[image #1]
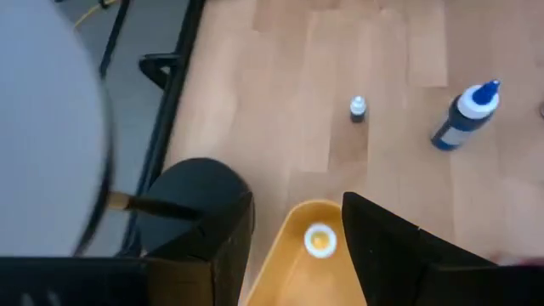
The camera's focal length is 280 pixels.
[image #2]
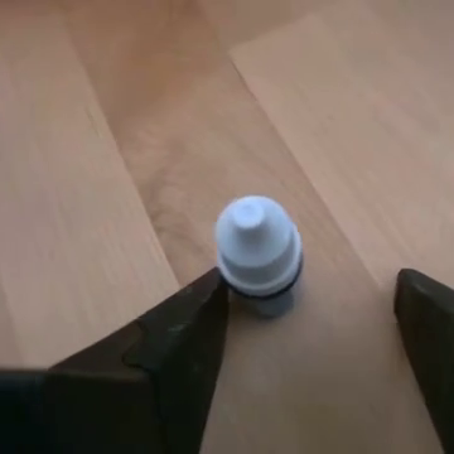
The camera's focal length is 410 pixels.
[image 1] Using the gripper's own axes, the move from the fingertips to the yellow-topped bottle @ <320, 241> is 1.1 in to the right, 3.5 in down and 3.7 in forward.
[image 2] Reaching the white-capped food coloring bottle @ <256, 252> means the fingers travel 0.6 in to the left, 0.9 in up and 0.9 in back.
